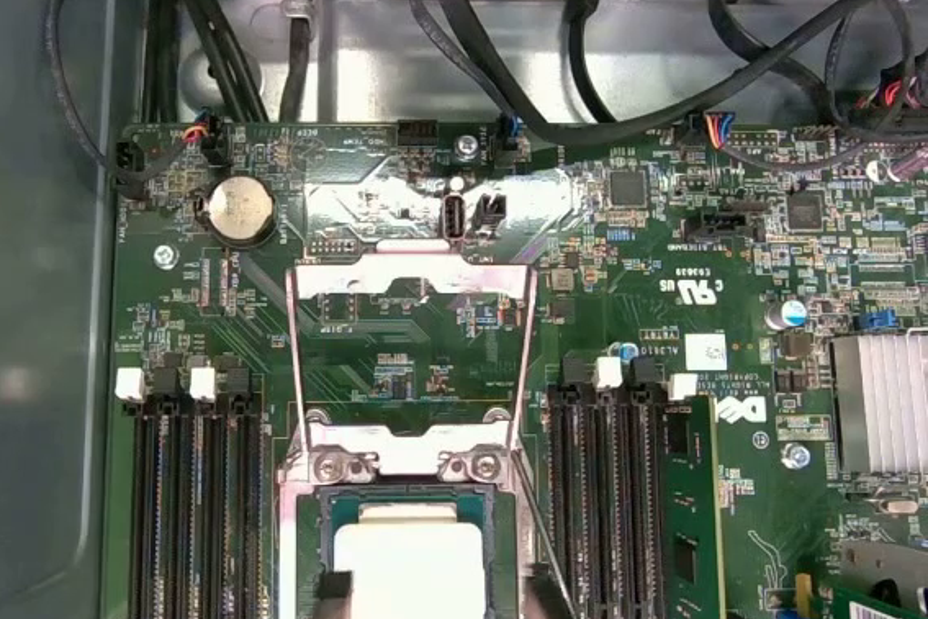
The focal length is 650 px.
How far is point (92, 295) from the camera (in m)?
0.193
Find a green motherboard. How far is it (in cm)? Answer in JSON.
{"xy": [580, 310], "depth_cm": 20.3}
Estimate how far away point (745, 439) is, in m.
0.200
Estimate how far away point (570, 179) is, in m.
0.209
